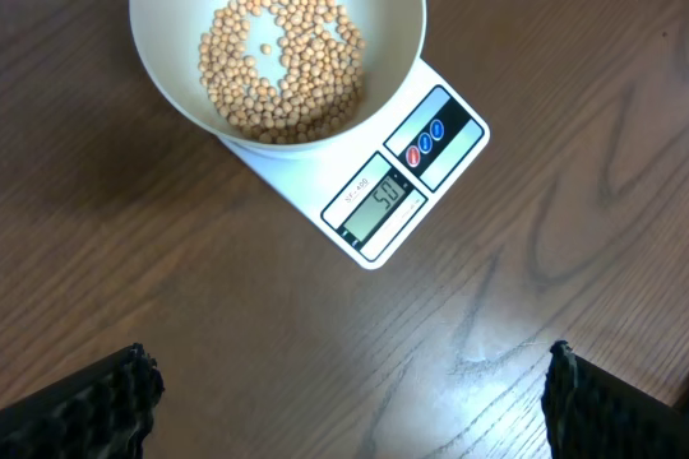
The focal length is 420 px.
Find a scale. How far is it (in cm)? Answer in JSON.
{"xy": [365, 189], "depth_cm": 31.4}
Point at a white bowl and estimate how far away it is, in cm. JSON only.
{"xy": [169, 21], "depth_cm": 25.1}
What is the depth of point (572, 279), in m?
0.345
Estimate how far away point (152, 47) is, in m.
0.233
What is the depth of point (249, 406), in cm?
31.4
